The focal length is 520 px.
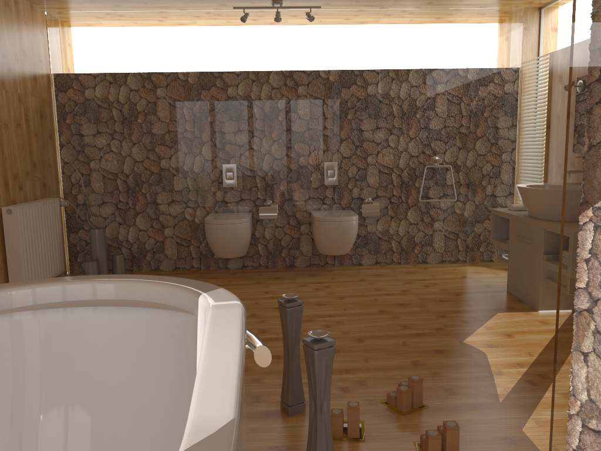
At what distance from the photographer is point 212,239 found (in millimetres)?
4151

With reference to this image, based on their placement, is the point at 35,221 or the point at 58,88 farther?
the point at 58,88

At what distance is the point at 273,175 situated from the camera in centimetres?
453

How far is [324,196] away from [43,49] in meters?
2.60

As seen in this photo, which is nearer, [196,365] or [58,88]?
[196,365]

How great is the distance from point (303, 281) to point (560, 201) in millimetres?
1943

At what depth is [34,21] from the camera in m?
4.08

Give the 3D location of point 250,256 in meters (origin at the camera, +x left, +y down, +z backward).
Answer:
(0.45, 0.28, -4.62)

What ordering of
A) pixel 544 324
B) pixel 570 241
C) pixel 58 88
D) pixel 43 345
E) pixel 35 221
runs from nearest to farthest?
1. pixel 43 345
2. pixel 570 241
3. pixel 544 324
4. pixel 35 221
5. pixel 58 88

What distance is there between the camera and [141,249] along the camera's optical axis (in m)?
4.57

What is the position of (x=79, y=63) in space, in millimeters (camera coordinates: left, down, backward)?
(1839, -1350, -4331)

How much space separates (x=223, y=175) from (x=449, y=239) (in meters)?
2.09

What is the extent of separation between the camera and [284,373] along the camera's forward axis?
2.09 metres

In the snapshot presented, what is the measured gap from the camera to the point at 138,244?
15.0ft

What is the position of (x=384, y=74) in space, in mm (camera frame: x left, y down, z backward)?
(-714, -1285, -4443)

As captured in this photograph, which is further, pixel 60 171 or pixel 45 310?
pixel 60 171

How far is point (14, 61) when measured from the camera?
375 centimetres

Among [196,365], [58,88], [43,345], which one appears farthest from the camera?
[58,88]

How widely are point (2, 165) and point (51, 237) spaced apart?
0.69 m

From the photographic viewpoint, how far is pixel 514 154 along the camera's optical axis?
459cm

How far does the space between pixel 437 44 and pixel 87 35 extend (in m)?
2.93

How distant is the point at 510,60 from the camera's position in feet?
14.7

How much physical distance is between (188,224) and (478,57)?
9.44ft
